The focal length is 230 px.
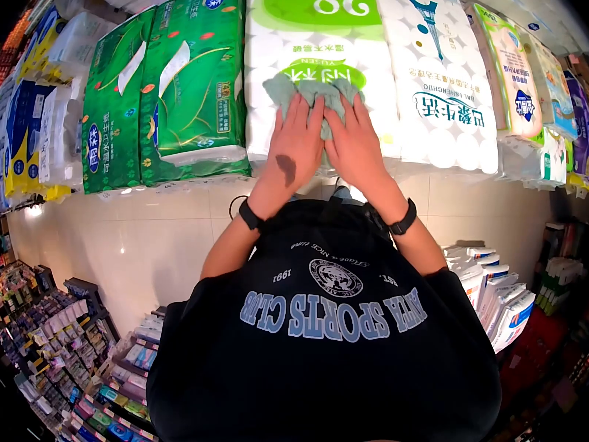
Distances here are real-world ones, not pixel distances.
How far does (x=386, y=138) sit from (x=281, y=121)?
7.31 inches

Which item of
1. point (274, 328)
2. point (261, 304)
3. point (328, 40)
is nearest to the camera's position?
point (274, 328)

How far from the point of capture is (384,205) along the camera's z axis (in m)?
0.341

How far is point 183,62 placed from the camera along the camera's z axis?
0.308 metres

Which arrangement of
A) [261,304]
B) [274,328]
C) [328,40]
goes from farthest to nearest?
[328,40] > [261,304] > [274,328]

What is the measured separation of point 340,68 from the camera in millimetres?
339

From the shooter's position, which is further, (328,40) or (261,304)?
(328,40)

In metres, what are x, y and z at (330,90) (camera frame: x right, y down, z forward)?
(0.058, -0.209, 0.315)

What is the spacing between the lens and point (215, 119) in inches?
13.12

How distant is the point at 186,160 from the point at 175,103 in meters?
0.125

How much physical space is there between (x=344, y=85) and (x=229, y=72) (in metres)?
0.196

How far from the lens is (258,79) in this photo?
351 millimetres

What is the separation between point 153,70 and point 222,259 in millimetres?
534

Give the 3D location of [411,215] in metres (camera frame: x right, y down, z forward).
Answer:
(0.194, -0.010, 0.342)

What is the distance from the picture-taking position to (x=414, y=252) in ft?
1.148

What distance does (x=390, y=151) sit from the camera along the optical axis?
367 millimetres

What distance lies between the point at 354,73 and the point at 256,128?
0.685ft

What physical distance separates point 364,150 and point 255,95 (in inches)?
8.52

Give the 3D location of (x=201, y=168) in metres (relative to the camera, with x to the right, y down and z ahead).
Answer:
(-0.207, -0.119, 0.469)

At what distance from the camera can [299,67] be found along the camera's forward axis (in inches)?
13.50

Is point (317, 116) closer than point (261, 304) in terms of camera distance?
No

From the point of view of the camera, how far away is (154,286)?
2.025 meters

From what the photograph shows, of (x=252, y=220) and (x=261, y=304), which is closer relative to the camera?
(x=261, y=304)
